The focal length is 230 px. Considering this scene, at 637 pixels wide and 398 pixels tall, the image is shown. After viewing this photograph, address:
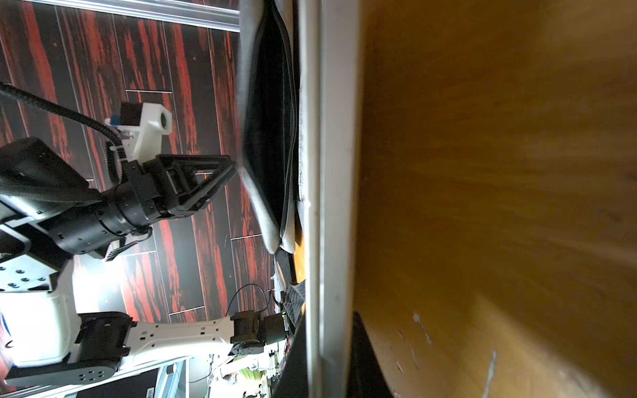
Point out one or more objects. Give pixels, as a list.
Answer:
- laptop [332, 172]

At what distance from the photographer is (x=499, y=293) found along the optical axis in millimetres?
84

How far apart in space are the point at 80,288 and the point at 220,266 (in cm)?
41.5

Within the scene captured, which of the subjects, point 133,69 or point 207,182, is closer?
point 207,182

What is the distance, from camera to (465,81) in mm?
89

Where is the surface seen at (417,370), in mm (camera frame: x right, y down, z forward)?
(57, 92, 130)

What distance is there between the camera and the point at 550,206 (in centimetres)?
6.8

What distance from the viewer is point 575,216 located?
6.3cm

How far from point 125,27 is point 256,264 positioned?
0.792m

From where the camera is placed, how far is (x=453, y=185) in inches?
3.85

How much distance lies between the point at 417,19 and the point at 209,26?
77.1 centimetres

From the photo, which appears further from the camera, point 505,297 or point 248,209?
point 248,209

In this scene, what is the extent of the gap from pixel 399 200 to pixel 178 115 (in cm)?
79.4

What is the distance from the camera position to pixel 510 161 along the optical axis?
77 mm

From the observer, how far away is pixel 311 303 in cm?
6.1

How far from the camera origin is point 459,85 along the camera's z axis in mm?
91

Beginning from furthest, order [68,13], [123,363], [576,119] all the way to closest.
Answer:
[68,13] > [123,363] > [576,119]

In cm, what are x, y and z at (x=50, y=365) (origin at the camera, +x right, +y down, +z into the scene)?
(-42.9, 24.7, 36.3)
